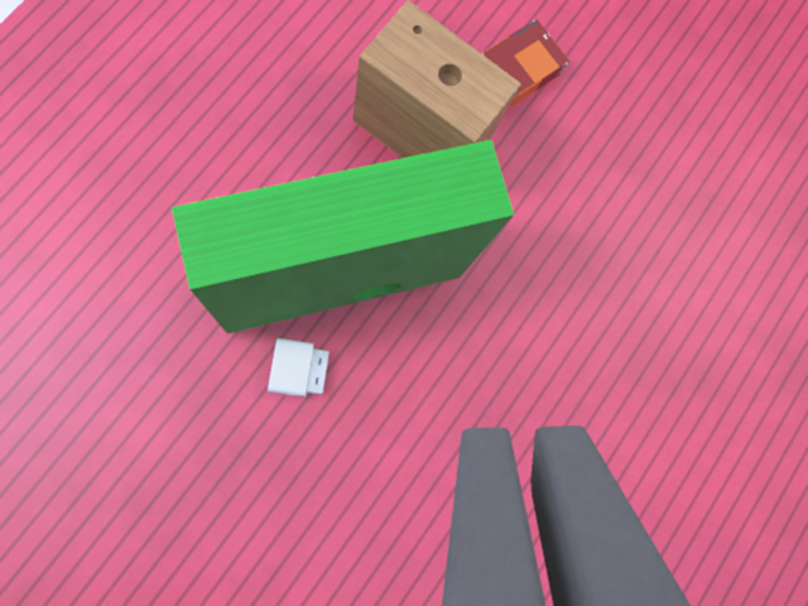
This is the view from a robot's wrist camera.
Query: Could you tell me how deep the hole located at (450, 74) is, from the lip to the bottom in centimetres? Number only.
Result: 1.0
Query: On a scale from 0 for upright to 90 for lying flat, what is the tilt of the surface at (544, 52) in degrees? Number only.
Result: 90
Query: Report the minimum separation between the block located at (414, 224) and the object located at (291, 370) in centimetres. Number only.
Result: 1.1
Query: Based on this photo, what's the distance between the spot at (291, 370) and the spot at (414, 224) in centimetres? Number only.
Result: 14.1
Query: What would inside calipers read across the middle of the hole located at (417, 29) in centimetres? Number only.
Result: 0.5
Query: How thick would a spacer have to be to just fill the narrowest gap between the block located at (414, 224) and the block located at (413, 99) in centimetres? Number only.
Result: 2.0
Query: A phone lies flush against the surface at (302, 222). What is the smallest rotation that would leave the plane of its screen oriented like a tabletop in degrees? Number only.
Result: 0
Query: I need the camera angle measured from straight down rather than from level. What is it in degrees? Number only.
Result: 13
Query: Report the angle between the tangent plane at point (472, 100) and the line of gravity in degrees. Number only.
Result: 90
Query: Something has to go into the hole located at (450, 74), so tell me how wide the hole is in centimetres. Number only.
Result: 1.3
